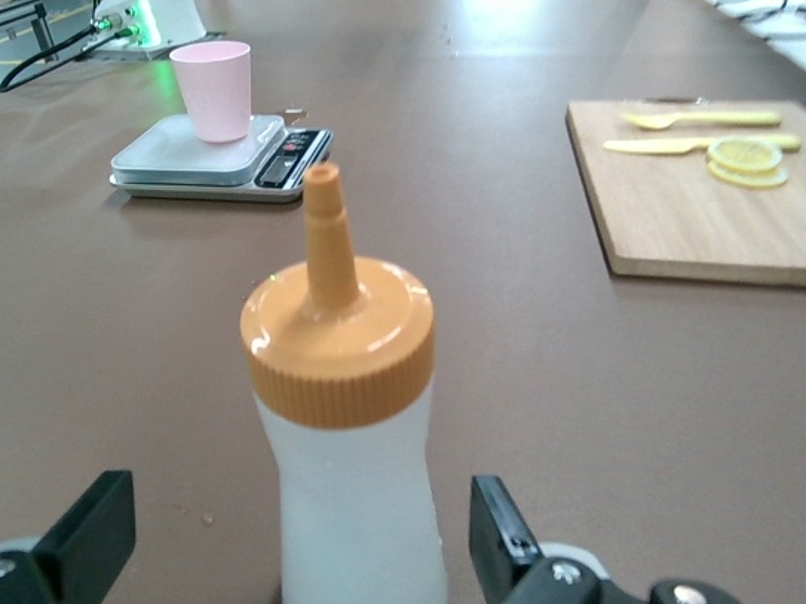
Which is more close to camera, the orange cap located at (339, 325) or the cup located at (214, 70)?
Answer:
Measured from the camera, the closer of the orange cap located at (339, 325) and the cup located at (214, 70) is the orange cap.
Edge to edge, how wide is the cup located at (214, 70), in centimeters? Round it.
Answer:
A grasp on the cup located at (214, 70) requires a jaw opening of about 6 cm.
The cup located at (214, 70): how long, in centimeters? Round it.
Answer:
In the real world, the longest dimension of the cup located at (214, 70) is about 10 cm.
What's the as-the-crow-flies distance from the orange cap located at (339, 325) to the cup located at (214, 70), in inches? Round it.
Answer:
The vector from the orange cap located at (339, 325) to the cup located at (214, 70) has a length of 18 in.
